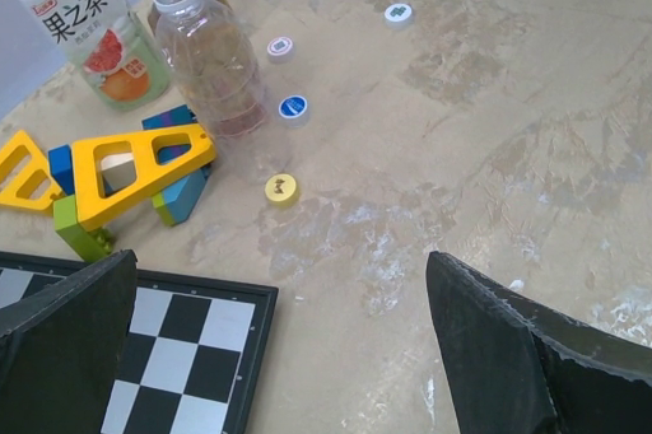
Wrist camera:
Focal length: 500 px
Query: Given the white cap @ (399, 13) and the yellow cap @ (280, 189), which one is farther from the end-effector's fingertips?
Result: the white cap
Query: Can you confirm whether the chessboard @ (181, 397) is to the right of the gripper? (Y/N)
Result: N
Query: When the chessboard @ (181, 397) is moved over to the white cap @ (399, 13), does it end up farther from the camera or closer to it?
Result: farther
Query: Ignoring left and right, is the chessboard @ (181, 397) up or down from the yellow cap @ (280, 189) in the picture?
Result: down
